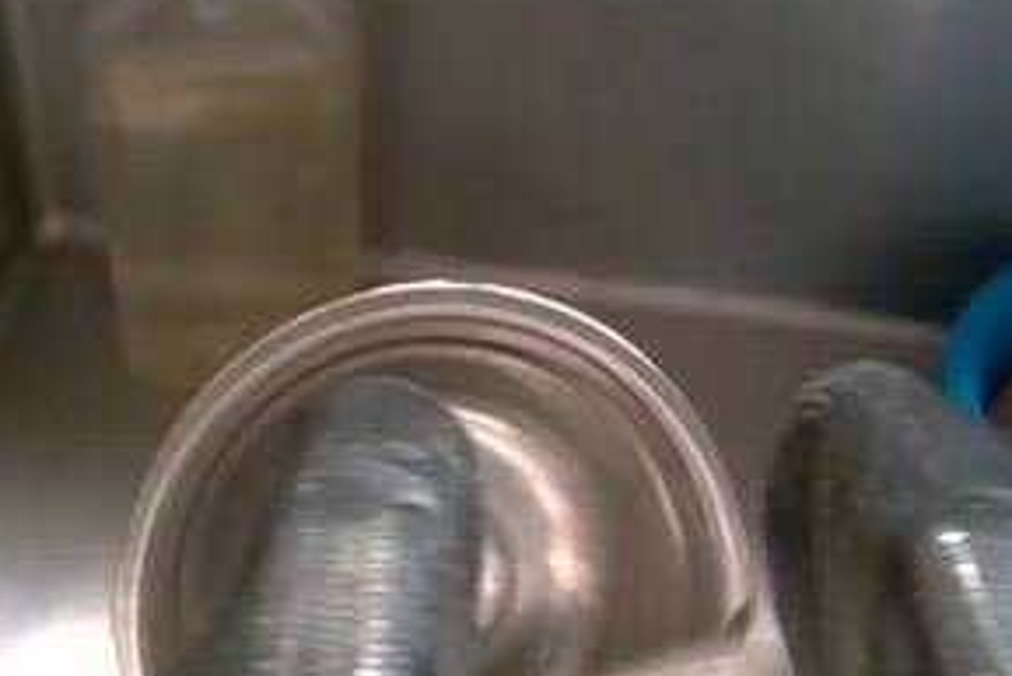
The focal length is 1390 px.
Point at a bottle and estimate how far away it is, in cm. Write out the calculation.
Location: (215, 106)
Endpoints: (85, 110), (362, 110)
Size in the image = 362 - 85 = 277 px
Real size ~ 7.3 cm
Distance from the camera = focal length * real size / size in the image = 1390 * 7.3 / 277 = 36.6 cm
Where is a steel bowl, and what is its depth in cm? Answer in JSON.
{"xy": [516, 527], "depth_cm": 35.0}
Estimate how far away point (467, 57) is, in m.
0.412
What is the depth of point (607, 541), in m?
0.357
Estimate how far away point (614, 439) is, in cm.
35.6
